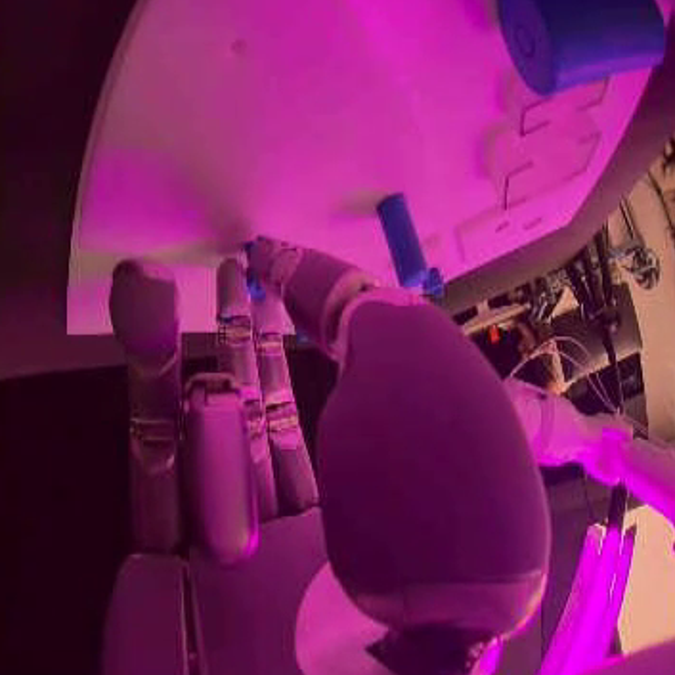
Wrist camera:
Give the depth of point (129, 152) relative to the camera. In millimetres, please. around 61 millimetres
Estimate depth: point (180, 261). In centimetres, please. around 12.4 centimetres
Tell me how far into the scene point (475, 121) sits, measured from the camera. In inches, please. around 4.1 inches
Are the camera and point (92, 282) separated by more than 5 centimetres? yep
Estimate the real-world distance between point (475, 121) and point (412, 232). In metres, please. around 0.058 metres
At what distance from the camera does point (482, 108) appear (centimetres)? around 9.6 centimetres
